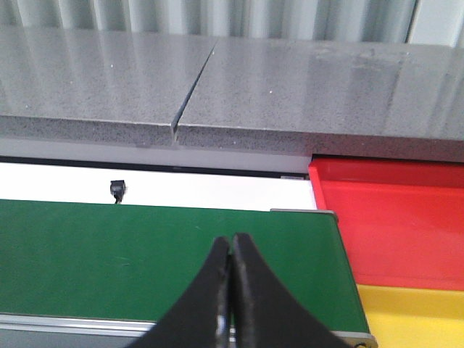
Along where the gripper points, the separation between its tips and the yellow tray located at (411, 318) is 20.3 cm.
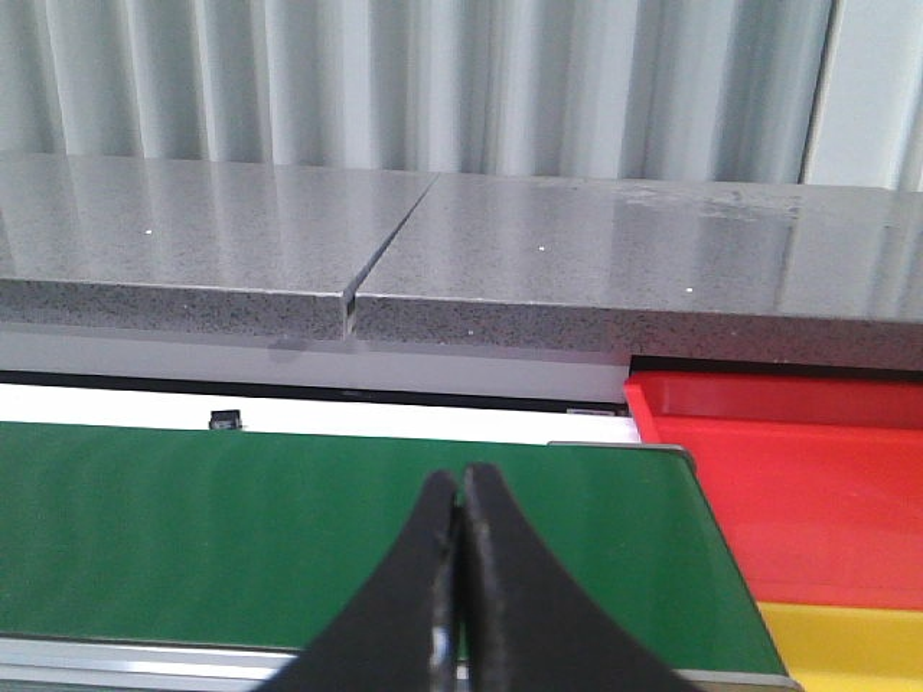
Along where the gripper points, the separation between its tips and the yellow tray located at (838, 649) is 16.2 cm.
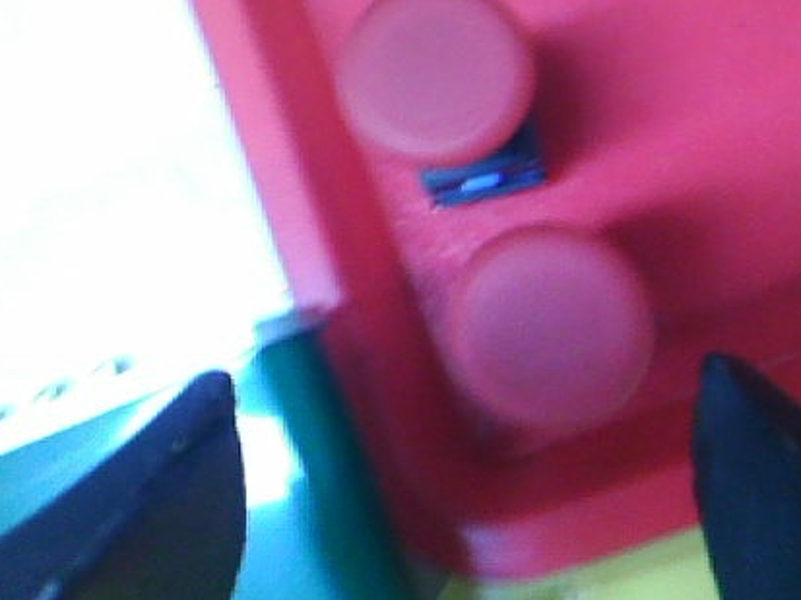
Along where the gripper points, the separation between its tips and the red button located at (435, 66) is 7.9 cm.
